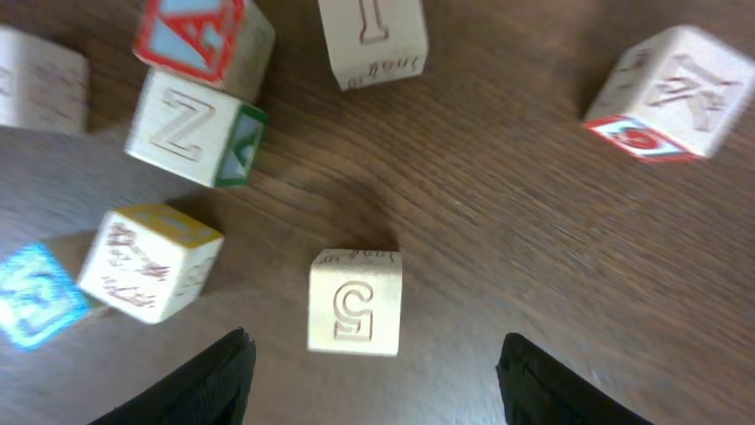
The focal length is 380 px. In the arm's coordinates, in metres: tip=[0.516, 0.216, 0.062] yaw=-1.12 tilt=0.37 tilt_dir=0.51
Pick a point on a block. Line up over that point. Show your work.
Block: at (667, 108)
Spot straight below the gripper: (376, 313)
Offset right in the image: about 0.090 m
Offset up in the image: about 0.066 m
Image right, in the arm's axes = (cos(yaw), sin(yaw)) = (cos(-1.12), sin(-1.12)) = (0.436, -0.900)
Image up, in the arm's axes = (-sin(yaw), cos(yaw)) = (0.900, 0.436)
Move = offset right * image right + offset up * image up = 0.090 * (0.436, -0.900) + 0.066 * (0.900, 0.436) = (0.099, -0.052) m
Target = tip + move = (0.516, 0.216) + (0.099, -0.052) = (0.615, 0.164) m
Length of the move = sqrt(0.099^2 + (-0.052)^2) = 0.112 m
Lined up to begin with (within 0.02 m)? 0.112 >= 0.02, so no
